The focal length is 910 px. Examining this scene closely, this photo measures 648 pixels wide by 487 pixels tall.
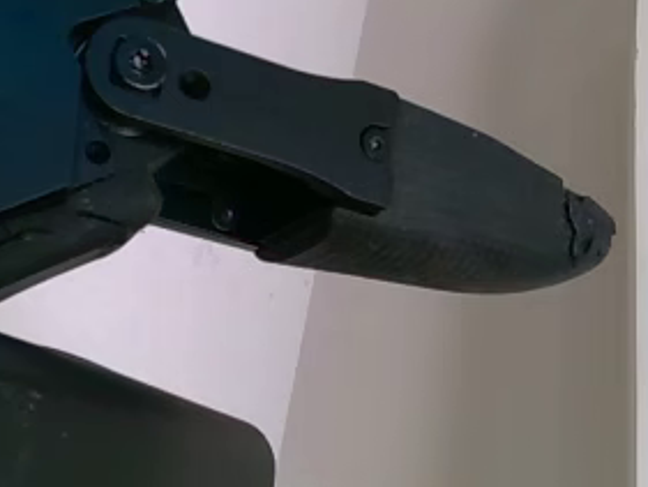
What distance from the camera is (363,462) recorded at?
0.74m

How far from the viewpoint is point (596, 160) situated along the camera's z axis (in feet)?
2.79

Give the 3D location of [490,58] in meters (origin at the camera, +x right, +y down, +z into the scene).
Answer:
(0.160, -0.181, 0.908)

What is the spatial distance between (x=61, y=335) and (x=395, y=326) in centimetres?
44.1

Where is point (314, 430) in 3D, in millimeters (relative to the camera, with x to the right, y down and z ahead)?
(-10, 150, 746)

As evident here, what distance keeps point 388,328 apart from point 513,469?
0.15 metres

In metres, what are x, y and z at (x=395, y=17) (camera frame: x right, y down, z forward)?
(0.071, -0.231, 0.933)

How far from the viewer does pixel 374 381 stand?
30.33 inches

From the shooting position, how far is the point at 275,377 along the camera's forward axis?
64.9 centimetres

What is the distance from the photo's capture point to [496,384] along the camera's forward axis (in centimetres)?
76.9

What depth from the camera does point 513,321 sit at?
0.79 metres

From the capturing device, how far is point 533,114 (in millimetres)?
878

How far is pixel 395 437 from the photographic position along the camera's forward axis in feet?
2.47

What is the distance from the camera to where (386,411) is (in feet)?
2.50
